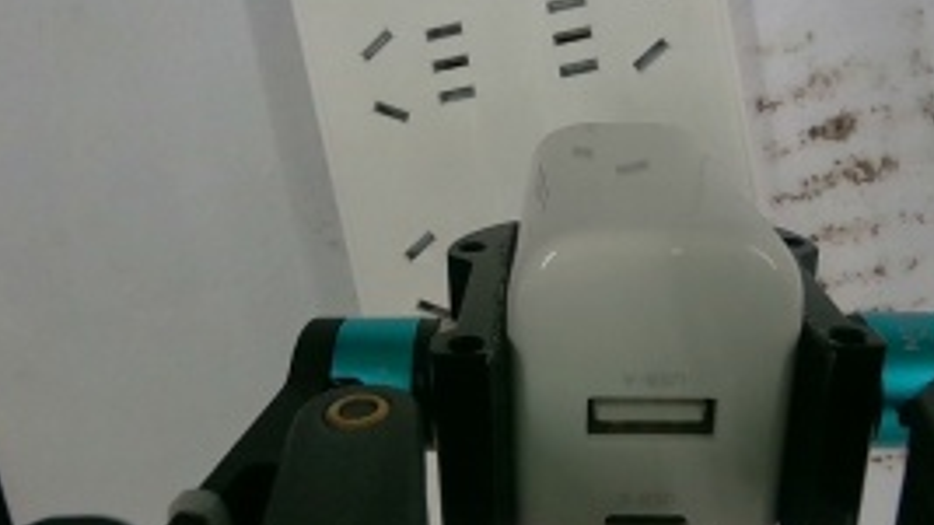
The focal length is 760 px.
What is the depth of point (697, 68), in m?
0.147
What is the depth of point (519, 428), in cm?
8.3
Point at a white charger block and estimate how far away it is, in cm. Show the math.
Location: (655, 278)
Edges: (515, 366), (787, 396)
Apparent size = √((787 - 515)² + (396 - 366)²) = 274 px
Real size ≈ 2.9 cm
Distance from the camera = focal length × real size / apparent size = 760 × 2.9 / 274 = 8.0 cm
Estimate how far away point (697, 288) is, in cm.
7.7
